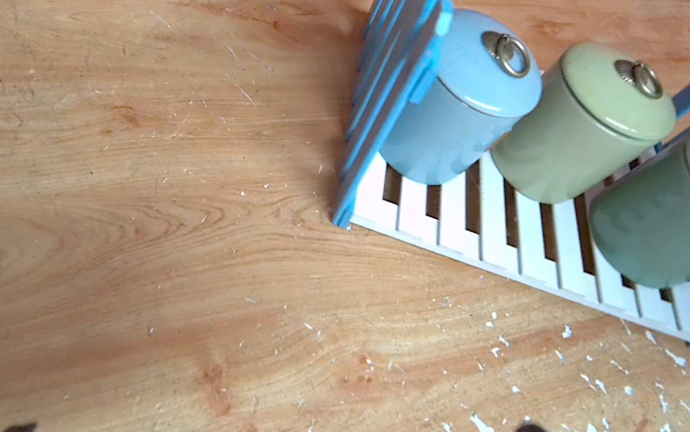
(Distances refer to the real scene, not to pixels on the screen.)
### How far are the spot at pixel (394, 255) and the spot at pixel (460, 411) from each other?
9.7 centimeters

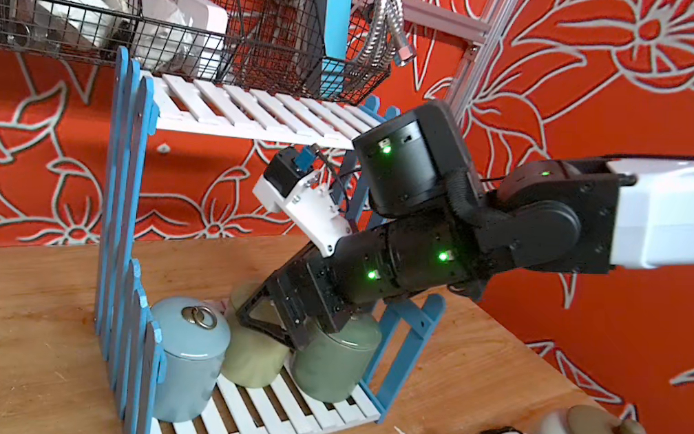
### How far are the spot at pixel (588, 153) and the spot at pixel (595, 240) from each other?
61.3 centimeters

